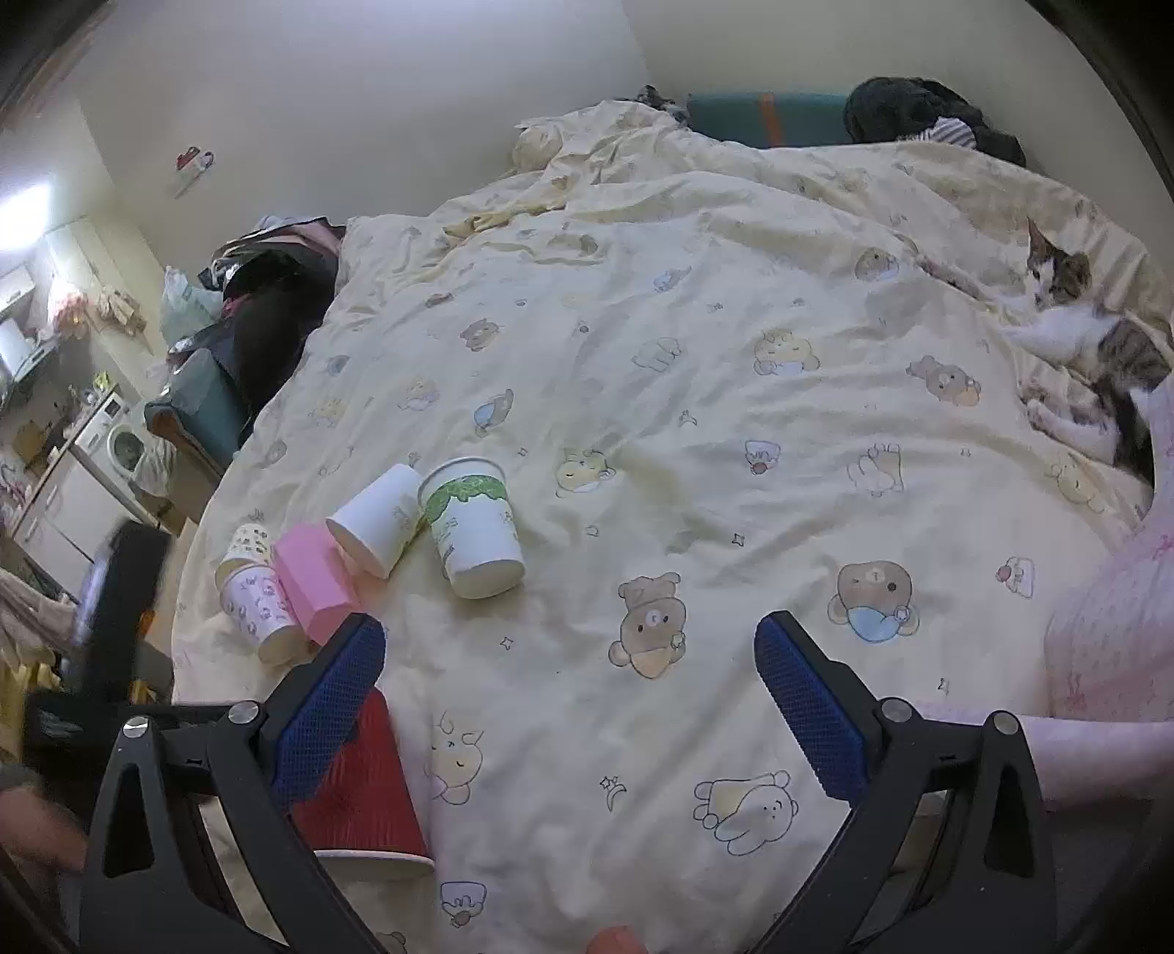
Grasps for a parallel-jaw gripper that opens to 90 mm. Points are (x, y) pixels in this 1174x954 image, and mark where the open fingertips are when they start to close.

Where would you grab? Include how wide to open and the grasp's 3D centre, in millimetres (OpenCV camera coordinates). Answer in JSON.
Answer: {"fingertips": [[431, 554], [523, 501]], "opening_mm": 79, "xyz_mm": [-66, 29, 319]}

